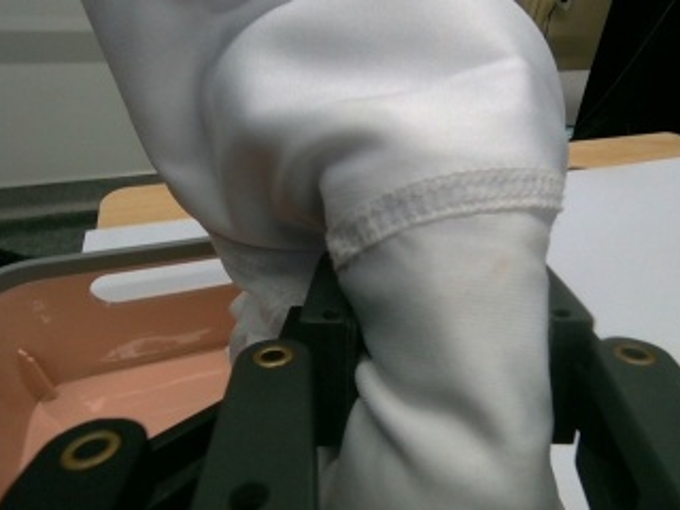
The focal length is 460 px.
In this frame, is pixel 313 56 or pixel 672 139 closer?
pixel 313 56

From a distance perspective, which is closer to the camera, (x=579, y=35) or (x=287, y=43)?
(x=287, y=43)

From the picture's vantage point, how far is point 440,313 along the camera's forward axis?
0.068m

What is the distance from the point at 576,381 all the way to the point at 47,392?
29.9 centimetres

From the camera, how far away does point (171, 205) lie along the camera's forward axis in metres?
0.465

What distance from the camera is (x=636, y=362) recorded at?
2.72 inches

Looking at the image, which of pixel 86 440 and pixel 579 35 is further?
pixel 579 35

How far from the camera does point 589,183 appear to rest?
503 millimetres

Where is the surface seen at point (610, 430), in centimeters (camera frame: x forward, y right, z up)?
(6.2, 3.8, -2.5)

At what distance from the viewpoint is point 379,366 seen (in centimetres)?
7.6

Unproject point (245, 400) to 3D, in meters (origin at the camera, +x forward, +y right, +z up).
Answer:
(0.064, -0.013, -0.020)

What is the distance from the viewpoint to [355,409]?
0.077 meters

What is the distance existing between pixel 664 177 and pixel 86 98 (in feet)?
4.313

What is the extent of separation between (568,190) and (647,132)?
1038 millimetres

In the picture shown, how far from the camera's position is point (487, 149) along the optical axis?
0.069 m

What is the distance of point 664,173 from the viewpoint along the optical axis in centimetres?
53.2

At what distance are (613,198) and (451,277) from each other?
0.507 m

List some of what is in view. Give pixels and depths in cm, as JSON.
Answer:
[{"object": "white cloth", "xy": [438, 319], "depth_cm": 6.8}]
